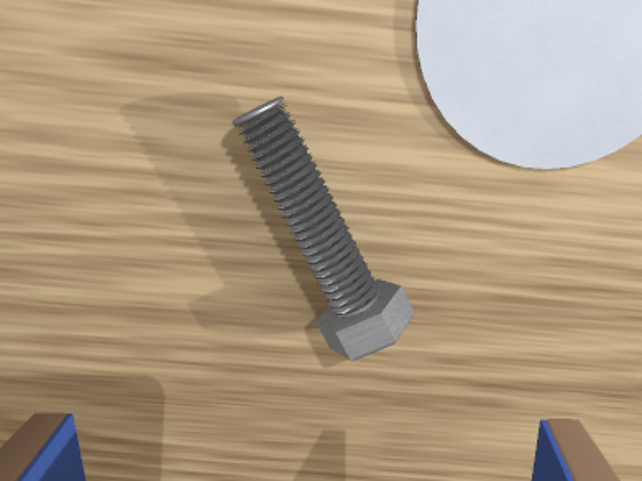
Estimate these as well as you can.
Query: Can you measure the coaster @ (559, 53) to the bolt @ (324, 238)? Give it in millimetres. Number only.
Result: 104
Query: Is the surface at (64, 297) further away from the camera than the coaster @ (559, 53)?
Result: yes
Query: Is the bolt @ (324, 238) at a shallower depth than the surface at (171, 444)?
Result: yes
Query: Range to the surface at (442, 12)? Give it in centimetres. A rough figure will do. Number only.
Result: 20
